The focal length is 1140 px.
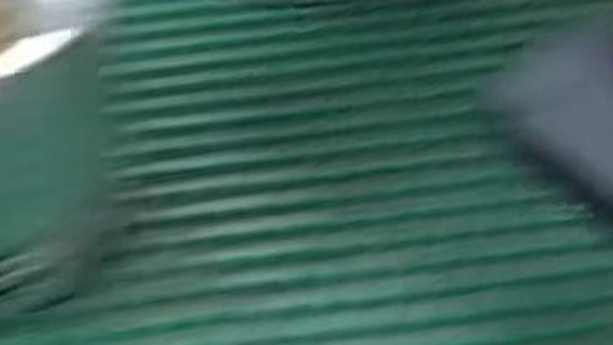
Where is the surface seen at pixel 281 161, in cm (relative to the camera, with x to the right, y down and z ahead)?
(-0.8, -0.4, 38.6)

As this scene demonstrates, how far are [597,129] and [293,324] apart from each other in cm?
12.0

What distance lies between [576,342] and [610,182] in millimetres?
76

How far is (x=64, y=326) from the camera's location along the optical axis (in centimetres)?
34.5

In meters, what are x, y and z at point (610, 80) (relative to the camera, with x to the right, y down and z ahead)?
(0.068, -0.021, 0.271)

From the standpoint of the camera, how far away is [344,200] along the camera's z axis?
381mm

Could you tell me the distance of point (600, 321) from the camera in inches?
12.98

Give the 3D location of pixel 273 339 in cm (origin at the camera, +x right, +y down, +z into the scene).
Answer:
(-1.0, 5.1, 34.7)

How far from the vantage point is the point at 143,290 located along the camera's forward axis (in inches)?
13.98

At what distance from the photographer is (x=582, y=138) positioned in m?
0.271

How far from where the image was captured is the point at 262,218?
0.378 meters

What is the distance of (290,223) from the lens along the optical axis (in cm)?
37.6

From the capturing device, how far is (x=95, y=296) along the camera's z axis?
353mm

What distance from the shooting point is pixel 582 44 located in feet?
0.901
